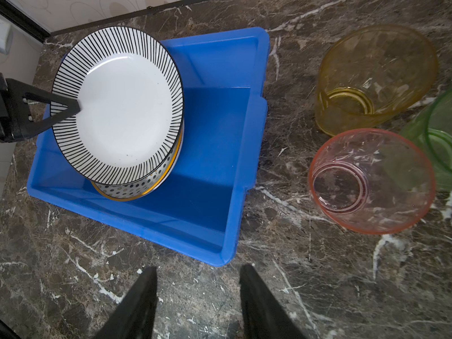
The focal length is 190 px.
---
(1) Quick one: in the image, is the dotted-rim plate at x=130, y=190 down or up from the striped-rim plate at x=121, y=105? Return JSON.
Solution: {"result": "down"}
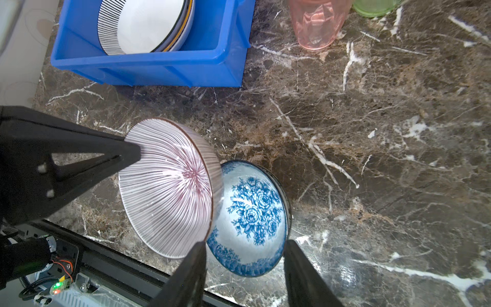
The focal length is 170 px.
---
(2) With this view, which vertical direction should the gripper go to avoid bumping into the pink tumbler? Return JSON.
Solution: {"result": "down"}
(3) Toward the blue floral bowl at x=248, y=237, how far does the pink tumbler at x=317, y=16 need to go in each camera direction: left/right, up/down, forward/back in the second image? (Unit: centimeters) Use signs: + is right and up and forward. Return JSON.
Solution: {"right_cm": -8.0, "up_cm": -25.2, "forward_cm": 3.0}
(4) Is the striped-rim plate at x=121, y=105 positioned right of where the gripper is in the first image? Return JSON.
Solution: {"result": false}
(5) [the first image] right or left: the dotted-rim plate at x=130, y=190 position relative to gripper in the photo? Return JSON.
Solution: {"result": "left"}
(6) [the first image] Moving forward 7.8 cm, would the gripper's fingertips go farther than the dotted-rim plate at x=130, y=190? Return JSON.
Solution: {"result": false}
